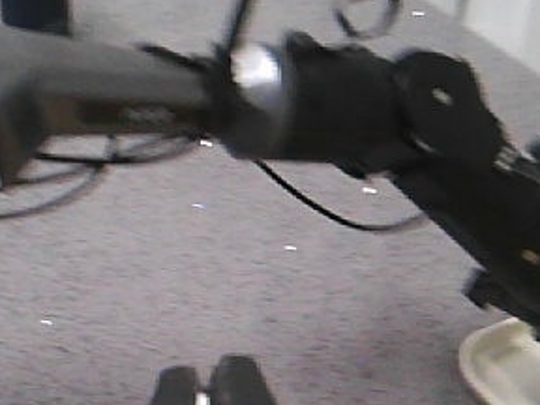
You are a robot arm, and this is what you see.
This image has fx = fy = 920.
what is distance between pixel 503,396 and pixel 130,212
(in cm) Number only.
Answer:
30.3
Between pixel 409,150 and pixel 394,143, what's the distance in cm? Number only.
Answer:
0.8
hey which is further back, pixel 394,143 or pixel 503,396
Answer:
pixel 503,396
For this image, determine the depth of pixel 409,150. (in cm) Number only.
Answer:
44.9
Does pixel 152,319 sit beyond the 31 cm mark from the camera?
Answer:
Yes.
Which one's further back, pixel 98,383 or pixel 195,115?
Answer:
pixel 98,383
